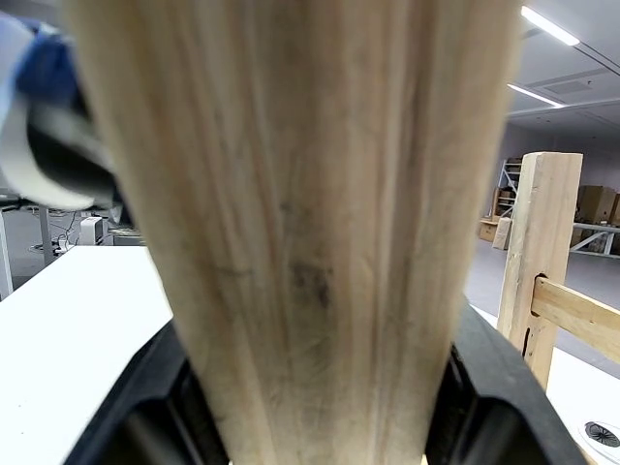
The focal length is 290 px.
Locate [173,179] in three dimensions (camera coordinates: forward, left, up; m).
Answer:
(0.044, 0.022, 0.010)

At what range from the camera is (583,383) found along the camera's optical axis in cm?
34.0

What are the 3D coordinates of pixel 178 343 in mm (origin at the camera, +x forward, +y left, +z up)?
(63, 31, -21)

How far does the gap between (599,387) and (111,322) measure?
599 millimetres

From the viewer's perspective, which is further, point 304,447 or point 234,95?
point 304,447

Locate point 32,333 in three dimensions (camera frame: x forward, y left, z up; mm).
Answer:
(344, 341, -102)

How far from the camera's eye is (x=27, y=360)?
29.9 centimetres

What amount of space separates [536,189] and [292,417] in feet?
0.77

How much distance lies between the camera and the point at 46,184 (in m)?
0.14

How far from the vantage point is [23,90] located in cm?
11.3

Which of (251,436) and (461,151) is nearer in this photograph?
(461,151)

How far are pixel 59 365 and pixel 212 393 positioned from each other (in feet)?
1.16

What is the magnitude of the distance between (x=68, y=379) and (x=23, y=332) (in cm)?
13.0

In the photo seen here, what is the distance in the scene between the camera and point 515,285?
22.6cm

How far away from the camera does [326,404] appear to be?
61 mm

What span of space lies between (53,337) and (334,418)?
427 millimetres

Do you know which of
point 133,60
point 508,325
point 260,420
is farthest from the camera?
point 508,325

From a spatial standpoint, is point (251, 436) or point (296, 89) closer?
point (296, 89)

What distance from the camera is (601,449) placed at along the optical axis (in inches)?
9.66

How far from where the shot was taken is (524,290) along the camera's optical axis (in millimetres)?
223

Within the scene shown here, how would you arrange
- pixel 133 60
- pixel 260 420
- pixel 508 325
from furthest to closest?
1. pixel 508 325
2. pixel 260 420
3. pixel 133 60

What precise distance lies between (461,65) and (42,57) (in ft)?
0.51

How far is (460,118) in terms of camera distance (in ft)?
0.13
